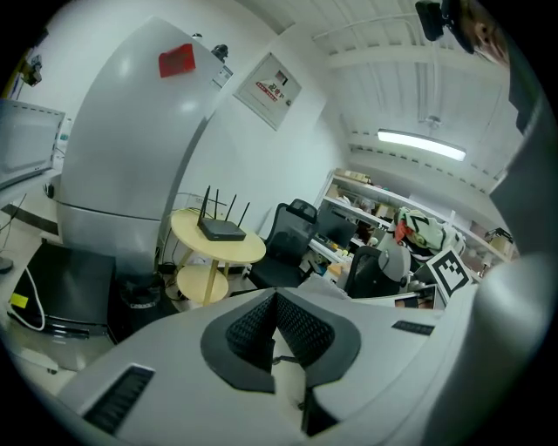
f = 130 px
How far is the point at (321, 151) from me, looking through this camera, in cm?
approximately 191.0 centimeters
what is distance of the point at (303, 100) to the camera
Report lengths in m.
approximately 1.080 meters
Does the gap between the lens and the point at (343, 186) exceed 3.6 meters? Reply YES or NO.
NO
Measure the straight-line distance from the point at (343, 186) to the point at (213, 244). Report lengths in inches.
approximately 103.7 inches
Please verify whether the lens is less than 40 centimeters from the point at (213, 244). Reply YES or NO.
NO
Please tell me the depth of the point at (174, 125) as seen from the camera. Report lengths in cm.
approximately 40.3 centimeters
